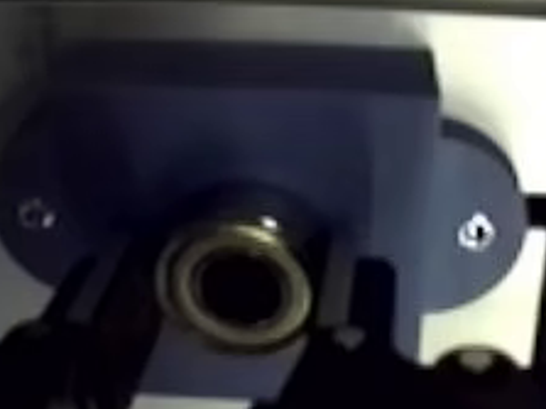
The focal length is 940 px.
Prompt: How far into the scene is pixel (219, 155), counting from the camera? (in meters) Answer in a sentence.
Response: The depth at pixel (219, 155) is 0.177m.

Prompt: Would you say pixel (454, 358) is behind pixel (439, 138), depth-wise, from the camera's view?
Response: no

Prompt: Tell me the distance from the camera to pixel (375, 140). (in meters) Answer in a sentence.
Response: The depth at pixel (375, 140) is 0.172m.

